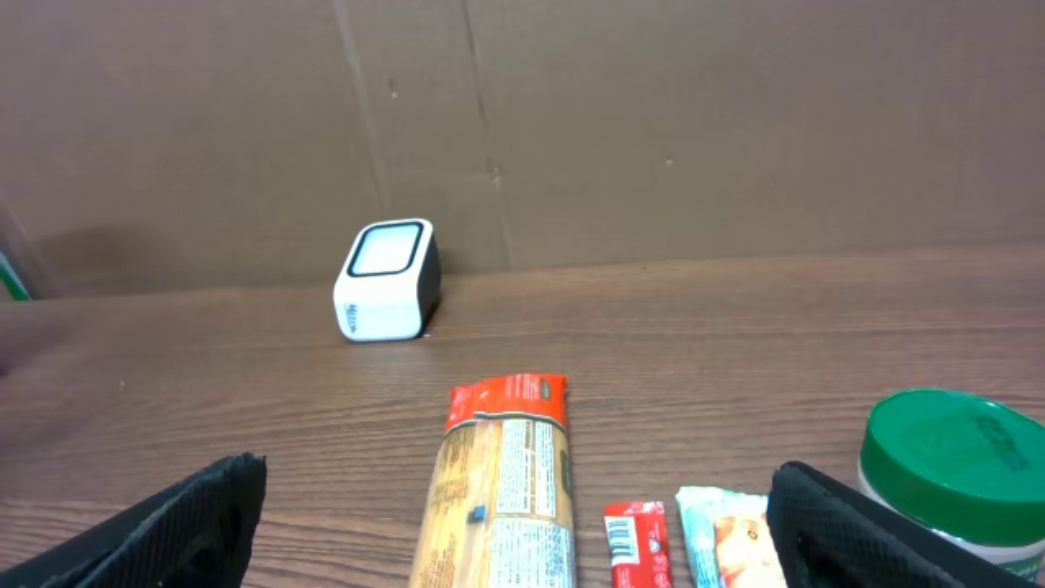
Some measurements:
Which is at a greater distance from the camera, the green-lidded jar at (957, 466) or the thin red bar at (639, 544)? I think the thin red bar.
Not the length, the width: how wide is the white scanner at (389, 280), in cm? Close to 11.1 centimeters.
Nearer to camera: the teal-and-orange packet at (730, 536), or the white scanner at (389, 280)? It looks like the teal-and-orange packet is nearer.
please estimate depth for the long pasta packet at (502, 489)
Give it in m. Close to 0.293 meters.
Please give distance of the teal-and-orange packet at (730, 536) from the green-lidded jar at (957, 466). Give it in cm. About 9.2 centimeters.
